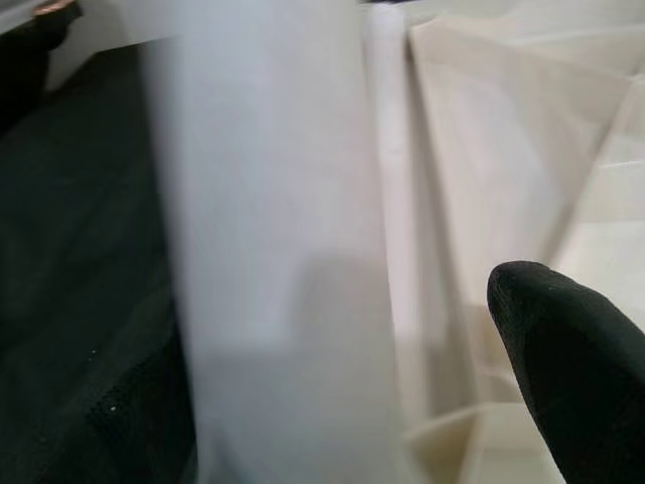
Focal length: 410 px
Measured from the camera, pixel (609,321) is 2.6 in away.
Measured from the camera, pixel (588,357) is 2.6 in away.
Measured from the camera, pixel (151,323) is 2.8 in away.
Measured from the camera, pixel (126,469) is 2.4 in away.
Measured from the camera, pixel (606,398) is 2.5 in away.
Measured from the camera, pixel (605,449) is 2.5 in away.
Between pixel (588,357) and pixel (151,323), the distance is 2.9 in.
